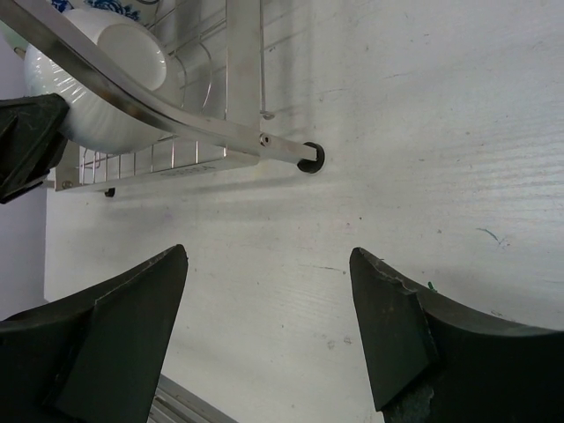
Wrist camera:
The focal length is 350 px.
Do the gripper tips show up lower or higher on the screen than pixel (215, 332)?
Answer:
Higher.
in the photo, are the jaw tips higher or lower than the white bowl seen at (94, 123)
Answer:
Lower.
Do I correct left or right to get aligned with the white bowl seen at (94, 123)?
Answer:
Left.
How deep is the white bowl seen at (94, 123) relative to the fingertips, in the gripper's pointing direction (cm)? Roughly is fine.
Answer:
14 cm.
